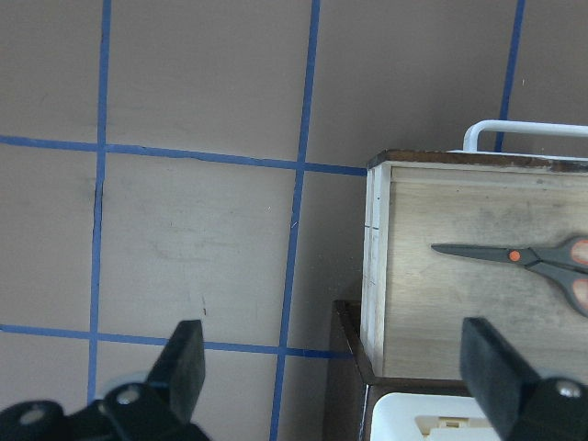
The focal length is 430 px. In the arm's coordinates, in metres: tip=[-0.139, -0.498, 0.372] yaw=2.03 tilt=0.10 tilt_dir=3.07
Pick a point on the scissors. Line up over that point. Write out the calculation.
Scissors: pixel (562, 264)
Going straight down, the gripper lands at: (302, 215)
Gap right in the picture ≈ 0.250 m
Gap up in the picture ≈ -0.039 m
Picture right, in the arm's axes = (cos(yaw), sin(yaw)) = (cos(2.03), sin(2.03)) = (-0.443, 0.896)
Picture up, in the arm's axes = (-sin(yaw), cos(yaw)) = (-0.896, -0.443)
Move = gap right × picture right + gap up × picture up = 0.250 × (-0.443, 0.896) + (-0.039) × (-0.896, -0.443) = (-0.076, 0.241) m
Target = tip + move = (-0.139, -0.498) + (-0.076, 0.241) = (-0.215, -0.257) m
Distance to move = √((-0.076)² + 0.241²) = 0.253 m
Already lined up (within 0.02 m)? 0.253 ≥ 0.02, so no
